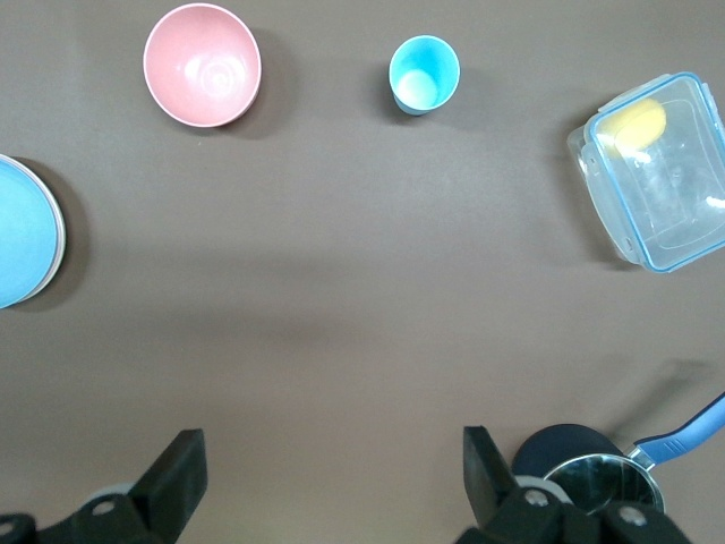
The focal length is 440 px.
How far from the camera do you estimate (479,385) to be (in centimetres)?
61.0

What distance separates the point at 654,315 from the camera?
0.59m

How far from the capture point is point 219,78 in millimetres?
550

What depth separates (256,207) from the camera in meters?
0.58

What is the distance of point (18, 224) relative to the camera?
1.825 feet

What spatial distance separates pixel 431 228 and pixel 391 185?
0.08 m

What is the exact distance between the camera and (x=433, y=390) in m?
0.61

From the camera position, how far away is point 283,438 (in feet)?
2.04

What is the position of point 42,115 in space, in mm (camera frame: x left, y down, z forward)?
(420, -206, 565)

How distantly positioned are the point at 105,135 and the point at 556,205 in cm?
59.9

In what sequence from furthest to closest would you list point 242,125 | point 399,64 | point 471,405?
point 471,405
point 242,125
point 399,64

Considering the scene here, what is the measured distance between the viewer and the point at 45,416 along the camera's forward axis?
616mm

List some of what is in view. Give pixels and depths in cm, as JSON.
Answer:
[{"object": "blue plate", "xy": [19, 245], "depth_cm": 55.8}]

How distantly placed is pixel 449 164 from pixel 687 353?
1.382 feet

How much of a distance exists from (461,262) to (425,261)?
49 mm

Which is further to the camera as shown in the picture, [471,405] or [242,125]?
[471,405]

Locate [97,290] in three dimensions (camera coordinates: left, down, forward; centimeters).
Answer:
(36.5, 2.3, 59.3)

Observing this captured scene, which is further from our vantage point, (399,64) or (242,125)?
(242,125)
